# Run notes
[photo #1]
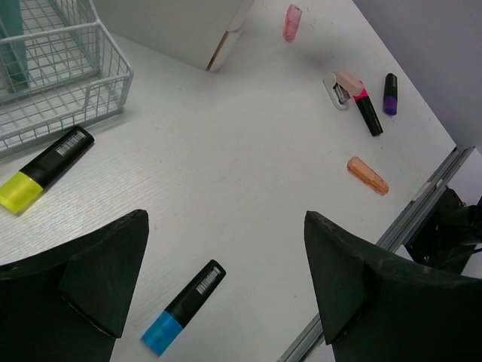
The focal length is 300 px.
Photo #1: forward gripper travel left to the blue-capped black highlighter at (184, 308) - 10mm
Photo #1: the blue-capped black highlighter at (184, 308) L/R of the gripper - left
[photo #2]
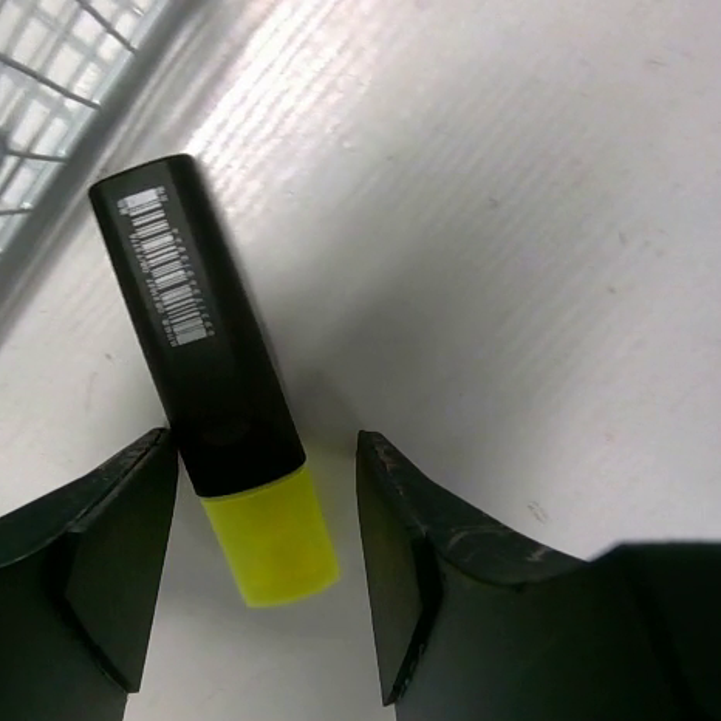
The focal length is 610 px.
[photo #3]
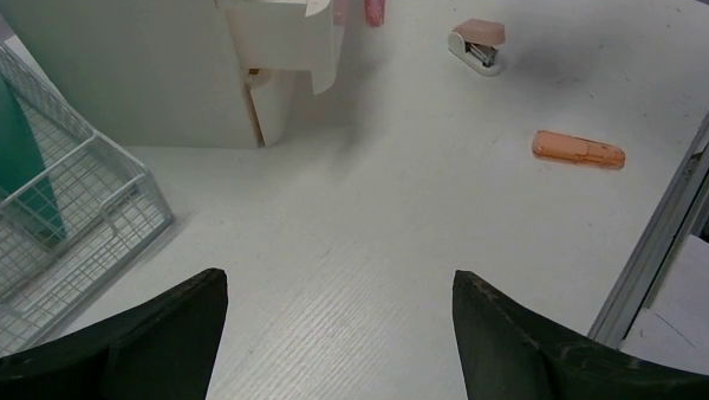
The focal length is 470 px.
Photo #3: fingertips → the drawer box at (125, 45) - 312mm
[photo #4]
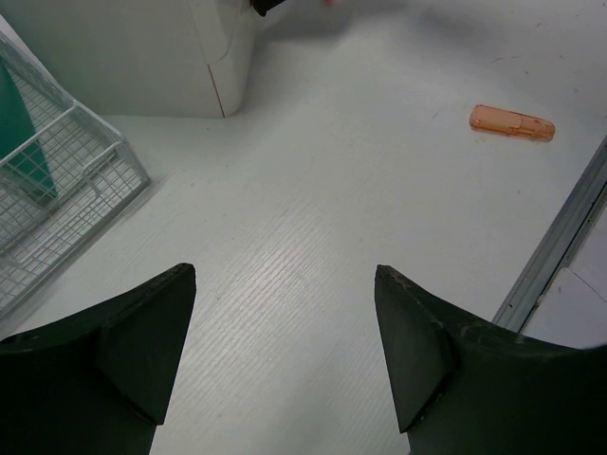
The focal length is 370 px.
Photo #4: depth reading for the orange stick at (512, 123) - 387mm
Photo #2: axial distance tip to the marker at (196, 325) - 8mm
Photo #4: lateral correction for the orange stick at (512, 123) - 231mm right
